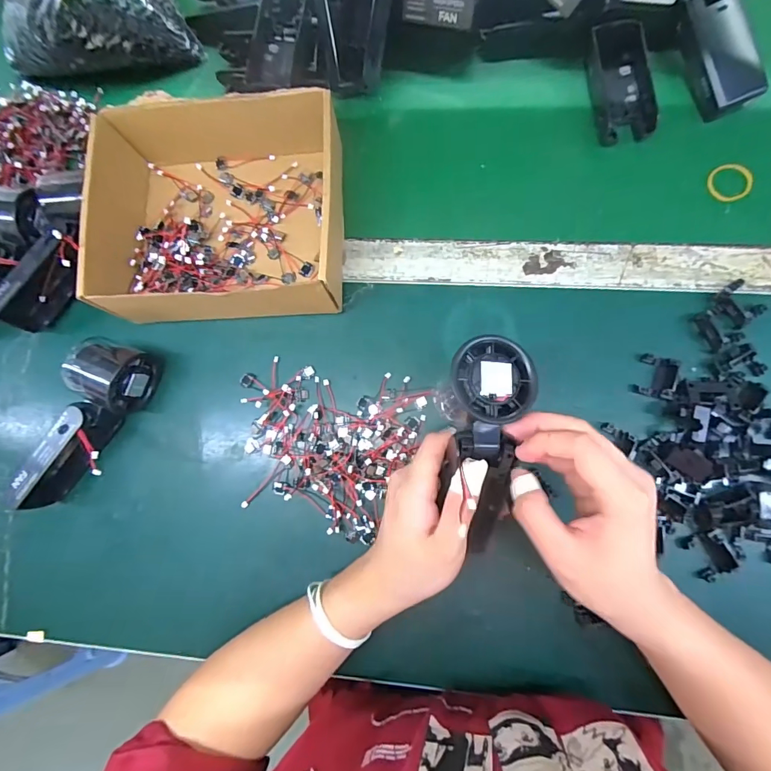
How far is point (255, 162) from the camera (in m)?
0.358
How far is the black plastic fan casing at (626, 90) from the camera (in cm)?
40.8
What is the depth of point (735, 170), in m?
0.394
